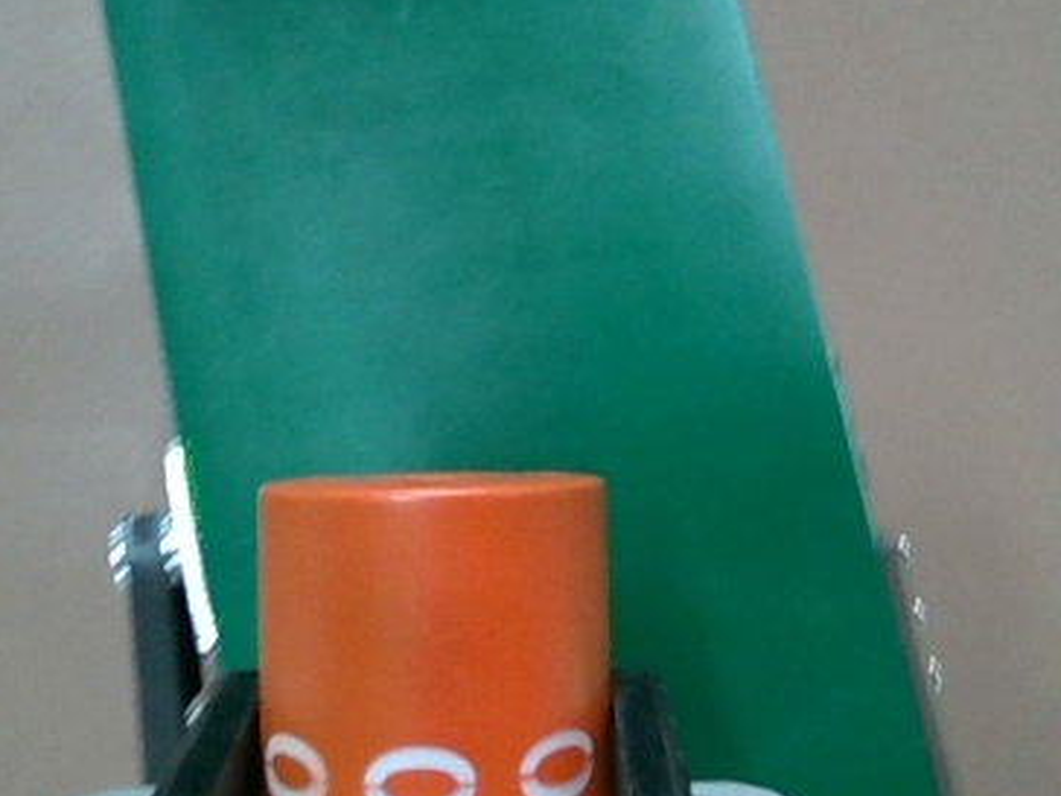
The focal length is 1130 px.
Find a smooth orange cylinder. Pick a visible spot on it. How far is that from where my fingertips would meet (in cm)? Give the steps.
Where the fingertips would meet: at (443, 731), depth ~ 16.4 cm
Smooth orange cylinder: at (435, 715), depth ~ 12.4 cm
Forward = object depth - fingertip depth = 12.4 - 16.4 = -4.0 cm
Right of the fingertips ~ 0.2 cm
Down from the fingertips ~ -1.7 cm
Distance = sqrt(forward**2 + right**2 + down**2) = sqrt((-4.0)**2 + 0.2**2 + (-1.7)**2) = 4.4 cm
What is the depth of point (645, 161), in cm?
26.4
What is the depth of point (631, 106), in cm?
26.6
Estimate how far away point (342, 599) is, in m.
0.13
